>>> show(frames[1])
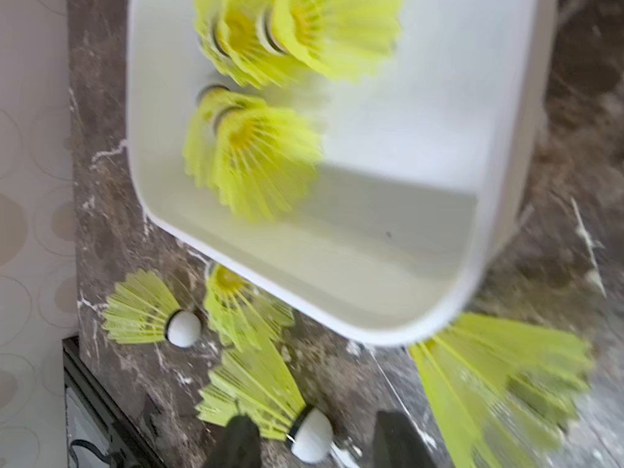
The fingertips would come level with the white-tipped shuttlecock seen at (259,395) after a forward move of 10.9 cm.
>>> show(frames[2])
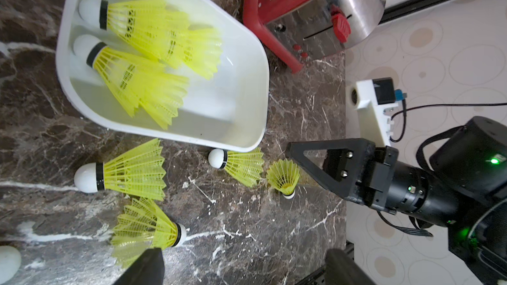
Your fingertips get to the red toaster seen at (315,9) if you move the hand 11.1 cm right, 9.9 cm up and 31.5 cm forward.
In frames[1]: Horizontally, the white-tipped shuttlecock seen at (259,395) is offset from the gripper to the left.
